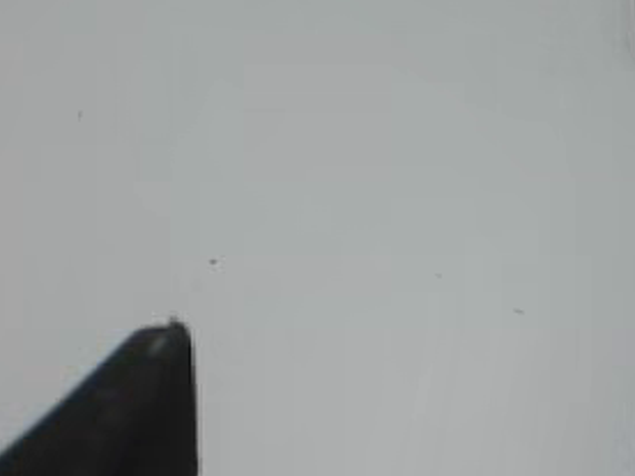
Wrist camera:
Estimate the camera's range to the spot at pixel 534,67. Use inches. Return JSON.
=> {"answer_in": 15.9}
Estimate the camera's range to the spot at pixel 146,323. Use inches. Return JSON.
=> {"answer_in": 15.0}
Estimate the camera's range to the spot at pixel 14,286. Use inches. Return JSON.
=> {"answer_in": 15.6}
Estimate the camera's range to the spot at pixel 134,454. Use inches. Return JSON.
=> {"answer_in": 3.9}
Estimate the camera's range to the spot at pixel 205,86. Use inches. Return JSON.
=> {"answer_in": 16.8}
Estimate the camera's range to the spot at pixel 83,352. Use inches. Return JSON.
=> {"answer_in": 14.9}
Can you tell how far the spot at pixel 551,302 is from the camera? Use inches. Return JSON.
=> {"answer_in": 14.1}
